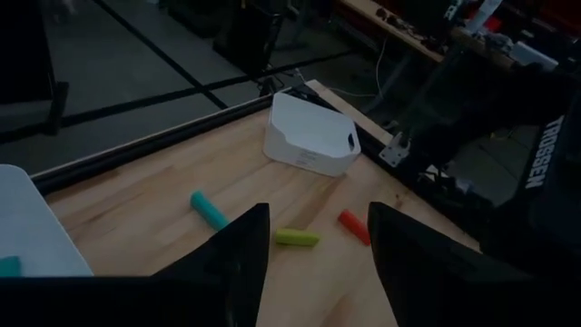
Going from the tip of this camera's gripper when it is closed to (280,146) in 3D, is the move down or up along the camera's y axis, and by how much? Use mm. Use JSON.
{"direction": "up", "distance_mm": 57}

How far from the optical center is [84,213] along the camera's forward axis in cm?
39.2

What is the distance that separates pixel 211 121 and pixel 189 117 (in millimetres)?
1388

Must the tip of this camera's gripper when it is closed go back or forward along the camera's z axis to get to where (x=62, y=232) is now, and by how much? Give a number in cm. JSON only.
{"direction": "forward", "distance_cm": 18.7}

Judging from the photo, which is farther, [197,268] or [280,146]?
[280,146]

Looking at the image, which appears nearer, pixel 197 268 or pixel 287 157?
pixel 197 268

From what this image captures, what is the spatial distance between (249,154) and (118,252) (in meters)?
0.290

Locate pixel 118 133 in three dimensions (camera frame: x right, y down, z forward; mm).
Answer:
(-944, -174, 1582)

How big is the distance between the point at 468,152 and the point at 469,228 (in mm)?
2799

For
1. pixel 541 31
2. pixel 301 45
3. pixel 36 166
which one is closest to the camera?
pixel 36 166

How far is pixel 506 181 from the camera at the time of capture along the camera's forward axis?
2.909 meters

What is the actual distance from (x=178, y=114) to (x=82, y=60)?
73.5cm

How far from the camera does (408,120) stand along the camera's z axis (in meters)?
2.873

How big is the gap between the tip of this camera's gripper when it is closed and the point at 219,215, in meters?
0.362

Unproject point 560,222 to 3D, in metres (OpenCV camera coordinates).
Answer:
(0.263, 0.055, 0.285)

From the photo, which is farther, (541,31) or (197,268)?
(541,31)

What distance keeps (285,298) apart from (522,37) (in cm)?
282.5

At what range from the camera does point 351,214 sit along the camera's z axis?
21.75 inches

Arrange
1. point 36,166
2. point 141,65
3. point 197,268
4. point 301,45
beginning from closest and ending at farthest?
point 197,268, point 36,166, point 141,65, point 301,45

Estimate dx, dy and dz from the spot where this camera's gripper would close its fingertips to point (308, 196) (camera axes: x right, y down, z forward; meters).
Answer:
(0.020, 0.040, 0.464)

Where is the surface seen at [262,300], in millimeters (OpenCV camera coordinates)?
(-41, 184, 402)

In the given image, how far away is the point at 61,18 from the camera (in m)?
2.105

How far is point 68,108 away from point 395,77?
255.2cm

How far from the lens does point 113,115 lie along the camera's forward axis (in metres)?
1.663

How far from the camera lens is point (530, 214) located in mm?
276

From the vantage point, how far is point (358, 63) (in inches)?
144.83

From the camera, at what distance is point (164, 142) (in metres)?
0.516
